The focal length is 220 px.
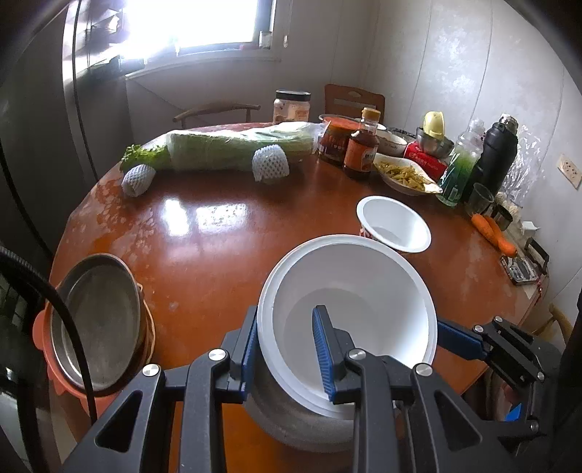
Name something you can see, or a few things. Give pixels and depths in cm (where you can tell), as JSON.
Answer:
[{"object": "orange holder", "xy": [41, 331]}, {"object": "metal bowl", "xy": [291, 425], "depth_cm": 11.9}, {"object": "sauce bottle", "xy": [362, 146], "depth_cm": 38.2}, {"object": "large white paper bowl", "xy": [349, 301], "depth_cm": 16.2}]

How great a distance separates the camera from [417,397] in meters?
0.06

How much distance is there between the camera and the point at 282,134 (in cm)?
38.6

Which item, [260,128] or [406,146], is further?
[406,146]

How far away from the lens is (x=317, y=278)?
0.496 ft

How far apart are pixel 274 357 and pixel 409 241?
0.910ft

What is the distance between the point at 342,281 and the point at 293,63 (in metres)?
1.44

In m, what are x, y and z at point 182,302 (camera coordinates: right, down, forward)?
(-0.116, 0.052, 0.219)

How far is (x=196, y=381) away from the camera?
63 mm

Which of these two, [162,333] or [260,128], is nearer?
[162,333]

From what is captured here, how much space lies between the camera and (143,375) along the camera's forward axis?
0.200 ft

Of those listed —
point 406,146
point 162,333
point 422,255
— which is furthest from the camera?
point 406,146

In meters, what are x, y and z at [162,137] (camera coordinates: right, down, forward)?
(-0.399, -0.369, 0.551)

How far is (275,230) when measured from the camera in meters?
0.31

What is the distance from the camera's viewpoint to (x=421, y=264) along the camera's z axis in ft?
0.97

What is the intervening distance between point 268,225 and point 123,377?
0.853ft

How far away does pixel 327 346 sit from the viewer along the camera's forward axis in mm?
86

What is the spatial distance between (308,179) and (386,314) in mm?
327
